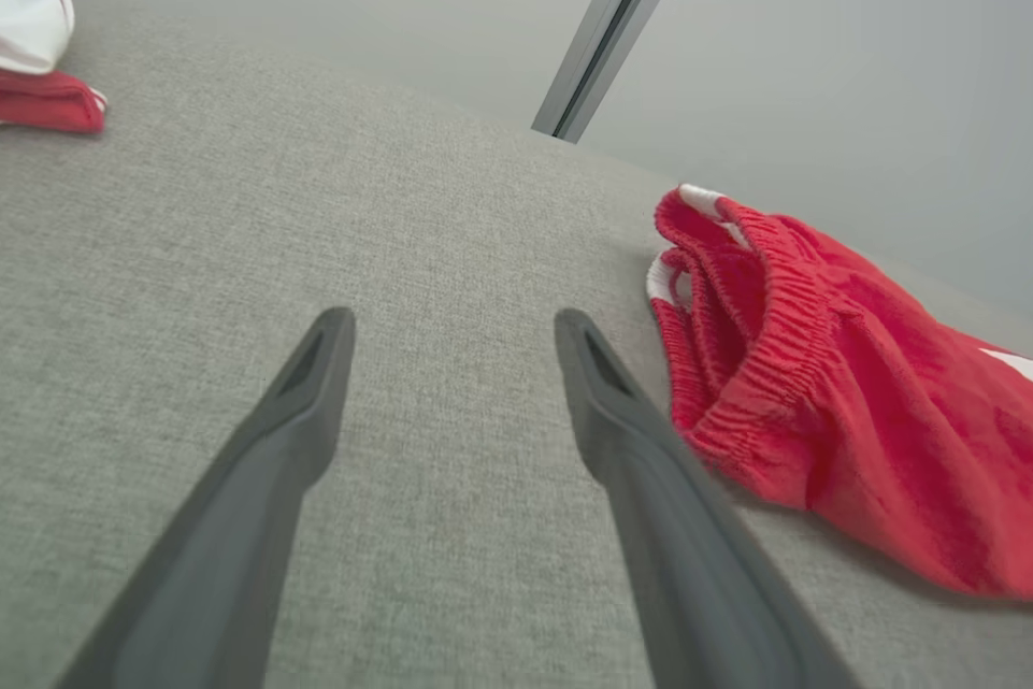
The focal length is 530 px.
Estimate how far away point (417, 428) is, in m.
0.15
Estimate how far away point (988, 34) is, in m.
0.54
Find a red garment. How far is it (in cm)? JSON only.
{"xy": [894, 465], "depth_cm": 14.8}
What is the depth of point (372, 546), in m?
0.12
